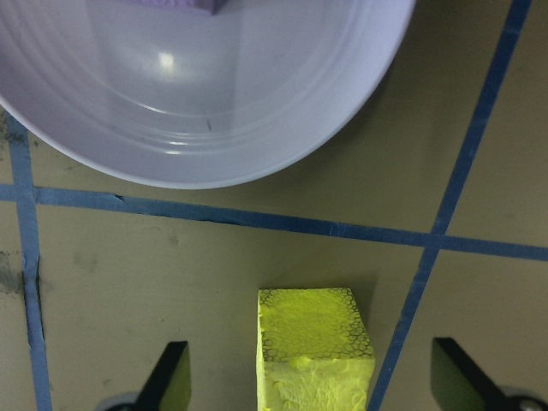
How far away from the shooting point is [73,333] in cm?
25.7

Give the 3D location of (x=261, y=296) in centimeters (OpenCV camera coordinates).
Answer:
(-1.1, 5.8, 24.6)

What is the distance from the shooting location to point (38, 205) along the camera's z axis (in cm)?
22.0

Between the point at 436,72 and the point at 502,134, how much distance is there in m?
0.05

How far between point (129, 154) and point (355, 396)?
0.569 feet

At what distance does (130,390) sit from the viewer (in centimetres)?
28.0

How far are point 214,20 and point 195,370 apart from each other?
0.734 feet

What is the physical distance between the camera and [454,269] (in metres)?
0.26

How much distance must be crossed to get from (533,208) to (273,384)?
0.612 ft

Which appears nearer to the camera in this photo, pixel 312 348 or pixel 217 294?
pixel 312 348

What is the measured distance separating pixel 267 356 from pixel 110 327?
0.12m

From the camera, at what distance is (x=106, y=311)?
0.25 meters

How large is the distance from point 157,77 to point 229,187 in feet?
0.22

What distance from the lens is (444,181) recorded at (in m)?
0.23

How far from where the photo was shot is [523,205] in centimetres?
24.0

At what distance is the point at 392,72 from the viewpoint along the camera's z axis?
20.4 cm

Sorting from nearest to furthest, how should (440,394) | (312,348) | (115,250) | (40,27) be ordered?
(440,394)
(40,27)
(312,348)
(115,250)

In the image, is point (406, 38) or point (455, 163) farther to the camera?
point (455, 163)

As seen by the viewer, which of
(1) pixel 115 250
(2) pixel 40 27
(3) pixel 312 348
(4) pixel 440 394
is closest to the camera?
(4) pixel 440 394

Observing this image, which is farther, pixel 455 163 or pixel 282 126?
pixel 455 163

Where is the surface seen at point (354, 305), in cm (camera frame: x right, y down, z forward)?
(4.6, 6.2, 24.0)

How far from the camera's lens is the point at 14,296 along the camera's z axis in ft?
0.80

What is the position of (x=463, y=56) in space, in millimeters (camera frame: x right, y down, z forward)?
(95, -75, 202)
